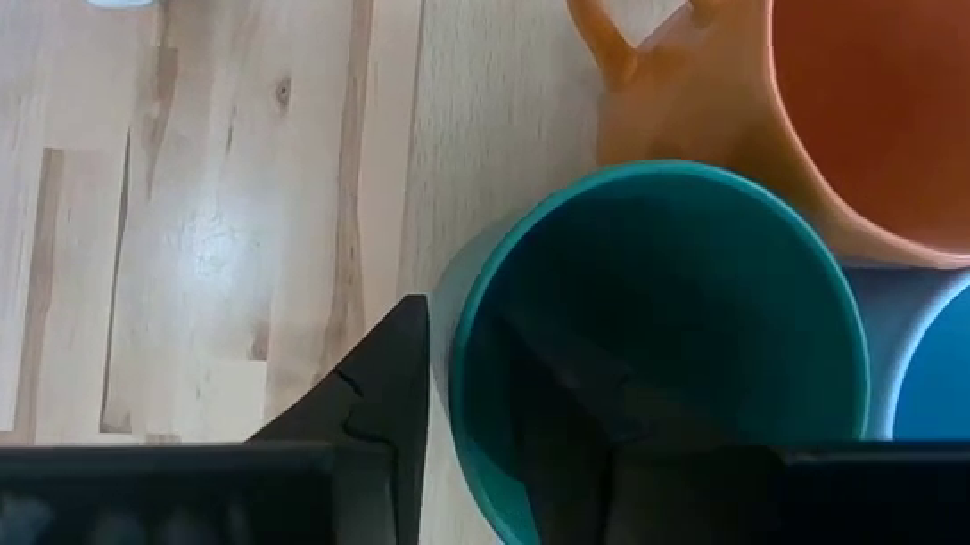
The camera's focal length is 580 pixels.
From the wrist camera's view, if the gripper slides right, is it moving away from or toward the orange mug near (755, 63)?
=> Toward.
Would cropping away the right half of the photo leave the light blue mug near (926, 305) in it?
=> No.
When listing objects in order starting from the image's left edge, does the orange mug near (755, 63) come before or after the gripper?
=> After.
